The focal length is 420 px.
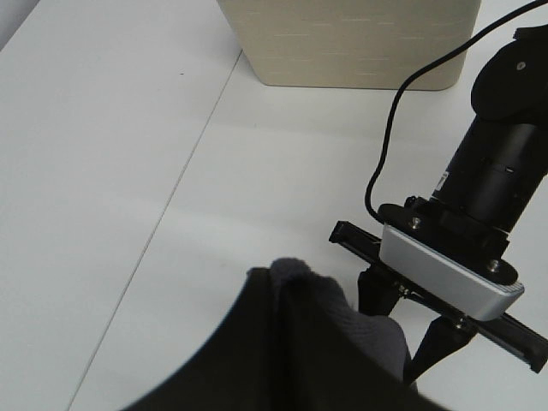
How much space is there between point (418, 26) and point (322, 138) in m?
0.195

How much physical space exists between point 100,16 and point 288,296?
98.9cm

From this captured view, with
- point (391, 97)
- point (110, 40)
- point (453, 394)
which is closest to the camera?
point (453, 394)

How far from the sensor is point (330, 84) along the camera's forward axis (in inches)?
25.68

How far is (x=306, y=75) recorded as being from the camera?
0.648 metres

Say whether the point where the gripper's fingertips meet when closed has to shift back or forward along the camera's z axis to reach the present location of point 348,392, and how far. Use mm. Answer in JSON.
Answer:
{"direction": "back", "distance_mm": 58}

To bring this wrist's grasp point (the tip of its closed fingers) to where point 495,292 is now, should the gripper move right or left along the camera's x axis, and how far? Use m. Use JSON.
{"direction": "right", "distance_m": 0.136}

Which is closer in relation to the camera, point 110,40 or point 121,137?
point 121,137

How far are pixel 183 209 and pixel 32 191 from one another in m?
0.294

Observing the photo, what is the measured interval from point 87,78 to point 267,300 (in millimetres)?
855

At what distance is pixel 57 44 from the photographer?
3.007ft

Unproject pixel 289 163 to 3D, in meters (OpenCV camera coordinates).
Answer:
(0.026, -0.035, 0.618)

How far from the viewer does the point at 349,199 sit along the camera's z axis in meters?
0.566

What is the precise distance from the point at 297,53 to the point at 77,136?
1.404ft

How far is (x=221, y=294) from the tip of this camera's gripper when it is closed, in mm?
447

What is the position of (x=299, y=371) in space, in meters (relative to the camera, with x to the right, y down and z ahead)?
(0.005, 0.031, 0.072)

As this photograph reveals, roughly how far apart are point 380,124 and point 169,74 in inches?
15.74

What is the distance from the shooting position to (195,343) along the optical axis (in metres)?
0.528

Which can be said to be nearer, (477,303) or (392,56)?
(477,303)

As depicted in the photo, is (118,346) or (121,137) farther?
(121,137)

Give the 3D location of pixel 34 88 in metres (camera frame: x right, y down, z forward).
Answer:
(-0.481, -0.199, 0.863)

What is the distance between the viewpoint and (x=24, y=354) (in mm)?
585

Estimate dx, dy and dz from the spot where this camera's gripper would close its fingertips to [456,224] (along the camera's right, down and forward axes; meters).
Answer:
(0.127, -0.006, 0.173)

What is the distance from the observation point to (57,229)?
67.3cm

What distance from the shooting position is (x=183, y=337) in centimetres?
53.6

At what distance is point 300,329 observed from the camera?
8.5 centimetres

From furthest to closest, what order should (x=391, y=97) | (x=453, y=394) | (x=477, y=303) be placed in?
(x=391, y=97) > (x=453, y=394) > (x=477, y=303)
